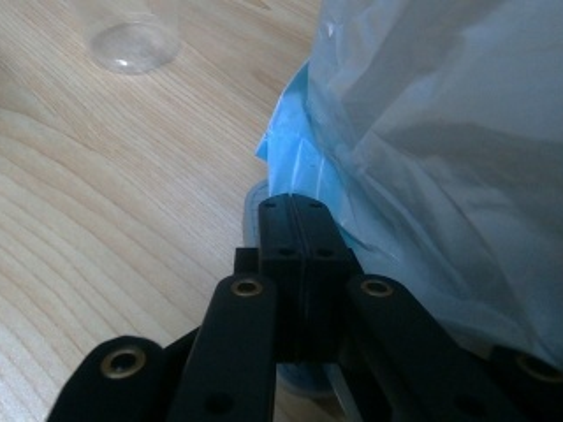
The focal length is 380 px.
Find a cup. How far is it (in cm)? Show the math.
Location: (131, 27)
Edge pixels: (85, 36), (178, 36)
Apparent size = 178 − 85 = 93 px
Actual size ≈ 5.2 cm
Depth = focal length × actual size ÷ apparent size = 380 × 5.2 ÷ 93 = 21.2 cm
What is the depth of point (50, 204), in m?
0.153
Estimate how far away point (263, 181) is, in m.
0.164
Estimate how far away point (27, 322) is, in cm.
12.7
